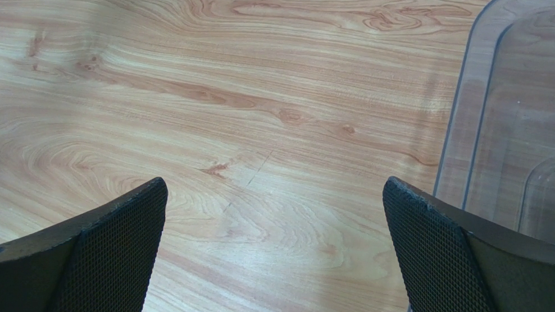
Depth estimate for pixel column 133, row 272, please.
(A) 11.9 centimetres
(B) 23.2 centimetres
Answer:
A
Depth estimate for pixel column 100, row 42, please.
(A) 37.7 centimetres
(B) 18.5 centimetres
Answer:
A
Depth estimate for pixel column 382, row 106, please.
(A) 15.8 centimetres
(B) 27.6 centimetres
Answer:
B
